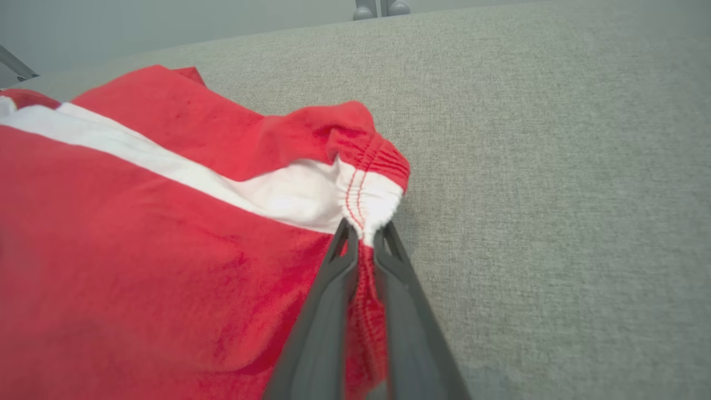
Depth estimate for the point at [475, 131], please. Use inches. Approximately 6.0 in
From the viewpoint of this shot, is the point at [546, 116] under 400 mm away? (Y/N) Y
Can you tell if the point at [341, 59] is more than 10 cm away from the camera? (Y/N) Y
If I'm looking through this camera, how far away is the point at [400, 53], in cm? Approximately 20.8 cm
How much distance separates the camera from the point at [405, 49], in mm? Approximately 210 mm
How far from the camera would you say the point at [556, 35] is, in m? Approximately 0.192 m
